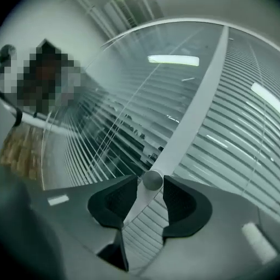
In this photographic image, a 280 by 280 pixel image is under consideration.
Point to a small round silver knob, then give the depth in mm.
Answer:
(153, 180), 106 mm

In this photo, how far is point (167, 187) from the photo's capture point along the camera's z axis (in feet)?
0.269

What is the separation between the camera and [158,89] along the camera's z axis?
188 millimetres

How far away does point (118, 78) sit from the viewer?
0.979 ft

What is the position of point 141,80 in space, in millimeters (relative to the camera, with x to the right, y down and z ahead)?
(1, -186, 227)

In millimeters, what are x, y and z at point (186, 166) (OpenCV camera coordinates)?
(78, 45, 123)

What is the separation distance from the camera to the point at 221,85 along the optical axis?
0.363ft

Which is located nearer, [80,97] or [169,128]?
[169,128]

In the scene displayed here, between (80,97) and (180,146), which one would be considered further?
(80,97)

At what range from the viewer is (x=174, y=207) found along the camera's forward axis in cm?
6.5

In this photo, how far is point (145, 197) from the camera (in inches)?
4.63

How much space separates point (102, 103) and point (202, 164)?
0.359m

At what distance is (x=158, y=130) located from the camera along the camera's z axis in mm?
162

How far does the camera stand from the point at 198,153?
0.118 m

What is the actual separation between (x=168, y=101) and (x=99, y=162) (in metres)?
0.240

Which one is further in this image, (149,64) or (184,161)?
(149,64)

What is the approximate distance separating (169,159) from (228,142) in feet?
0.368
